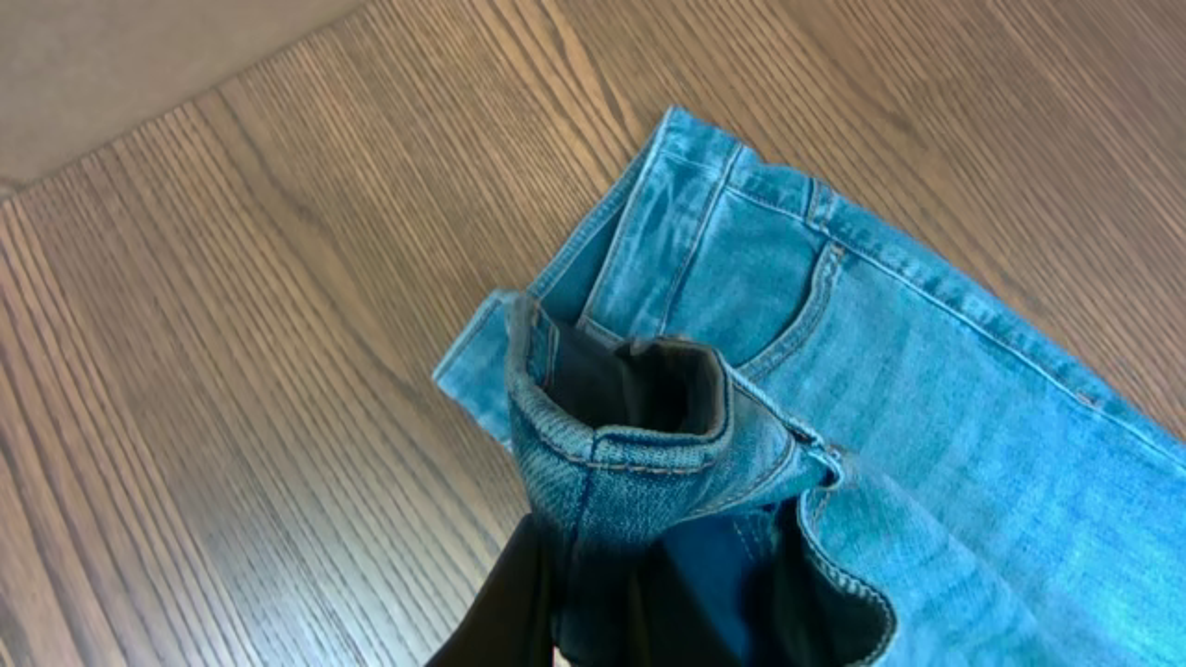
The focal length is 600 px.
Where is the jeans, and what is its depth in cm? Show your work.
Pixel: (781, 408)
Endpoints: (440, 387), (1107, 387)
Span in the image = 1107 - 440 = 667 px
Physical span ≈ 31.9 cm
Distance from the camera = focal length * physical span / span in the image = 600 * 31.9 / 667 = 28.7 cm
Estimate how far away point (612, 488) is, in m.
0.081
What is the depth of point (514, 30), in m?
0.312
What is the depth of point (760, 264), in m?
0.291
